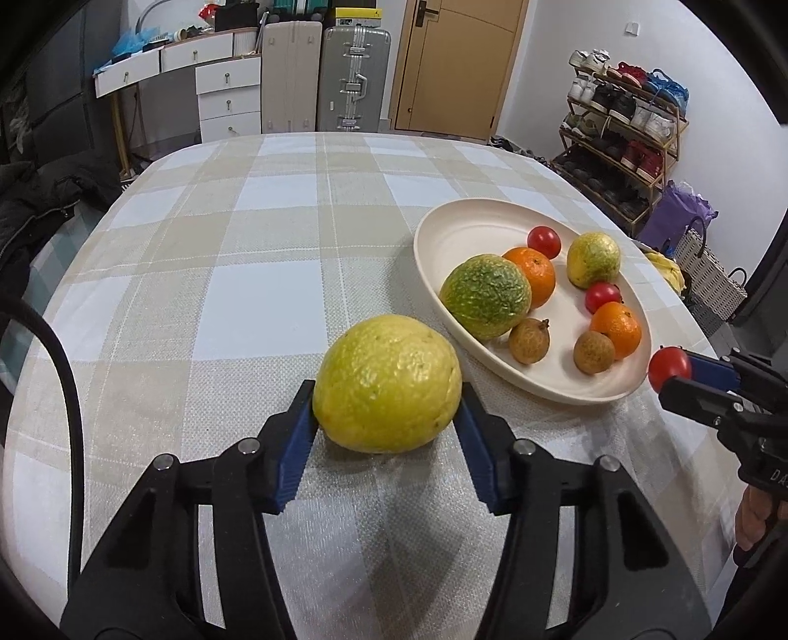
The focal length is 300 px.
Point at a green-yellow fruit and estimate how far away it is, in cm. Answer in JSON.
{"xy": [389, 381], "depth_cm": 10.8}
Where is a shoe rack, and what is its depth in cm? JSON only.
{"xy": [578, 110], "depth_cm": 150.8}
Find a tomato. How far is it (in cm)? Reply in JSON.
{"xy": [542, 239], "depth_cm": 26.5}
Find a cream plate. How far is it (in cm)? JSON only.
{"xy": [461, 230], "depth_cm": 28.2}
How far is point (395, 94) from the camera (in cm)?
228.2
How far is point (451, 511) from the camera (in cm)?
12.8
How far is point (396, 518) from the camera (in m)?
0.123
